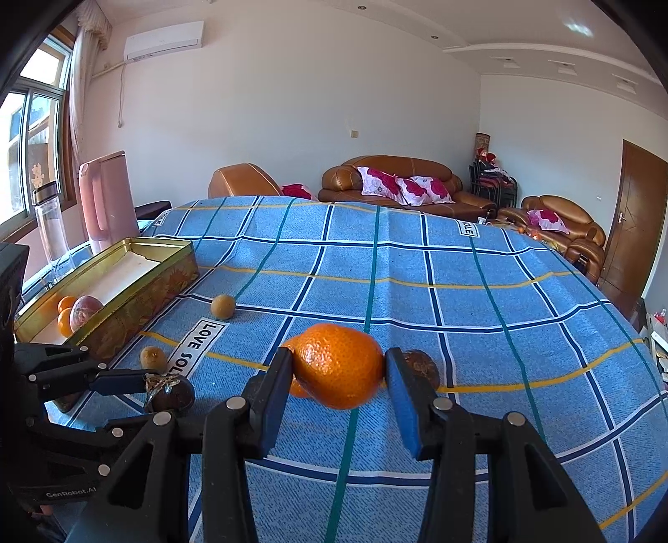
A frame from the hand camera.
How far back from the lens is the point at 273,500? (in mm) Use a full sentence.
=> In this image, the depth of the point at 273,500 is roughly 107 mm.
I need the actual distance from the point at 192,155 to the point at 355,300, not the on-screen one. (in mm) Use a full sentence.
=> distance from the point at 192,155 to the point at 355,300 is roughly 2503 mm
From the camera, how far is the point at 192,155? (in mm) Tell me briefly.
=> The point at 192,155 sits 1927 mm from the camera.
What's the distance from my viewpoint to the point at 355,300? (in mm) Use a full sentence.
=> The z-distance from the camera to the point at 355,300 is 288 mm.
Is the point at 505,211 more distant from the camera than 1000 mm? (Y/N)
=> Y
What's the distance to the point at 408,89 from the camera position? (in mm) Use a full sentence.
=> In camera coordinates, the point at 408,89 has a depth of 2518 mm.
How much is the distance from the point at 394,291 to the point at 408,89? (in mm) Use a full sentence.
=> The segment joining the point at 394,291 and the point at 408,89 has a length of 3524 mm.
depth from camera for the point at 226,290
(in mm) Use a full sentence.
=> The point at 226,290 lies at roughly 300 mm from the camera.
